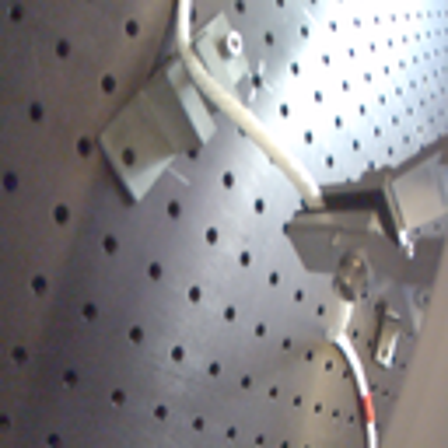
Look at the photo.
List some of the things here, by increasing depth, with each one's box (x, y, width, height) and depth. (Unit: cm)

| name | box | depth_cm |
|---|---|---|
| white cable | [178, 0, 144, 206] | 13.3 |
| gray metal bracket | [98, 14, 150, 186] | 16.2 |
| white cable | [332, 332, 46, 116] | 26.4 |
| gray metal bracket | [374, 304, 28, 64] | 30.6 |

